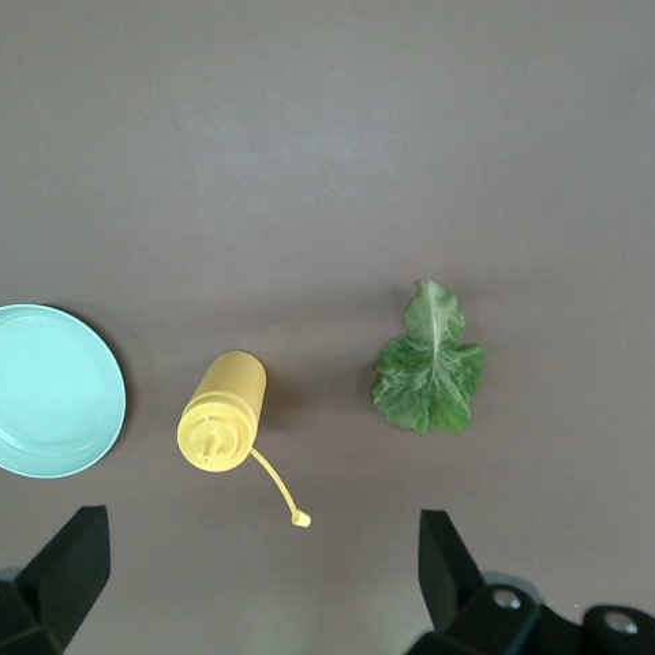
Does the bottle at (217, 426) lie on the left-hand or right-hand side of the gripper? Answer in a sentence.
To grasp the bottle at (217, 426), the jaws have to slide left.
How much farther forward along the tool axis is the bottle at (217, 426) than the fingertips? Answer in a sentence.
Counting only the direction the gripper points, the bottle at (217, 426) is ahead of the jaw tips by 24.8 cm.
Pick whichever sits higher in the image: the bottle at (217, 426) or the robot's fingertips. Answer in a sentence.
In the image, the bottle at (217, 426) appears higher than the robot's fingertips.
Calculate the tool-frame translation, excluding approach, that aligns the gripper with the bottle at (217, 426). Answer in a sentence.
It's 5.5 cm left and 4.5 cm down in the gripper's frame.
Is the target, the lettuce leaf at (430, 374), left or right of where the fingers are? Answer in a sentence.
With the gripper as reference, the lettuce leaf at (430, 374) sits to the right.
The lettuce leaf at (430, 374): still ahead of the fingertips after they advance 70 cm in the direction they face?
no
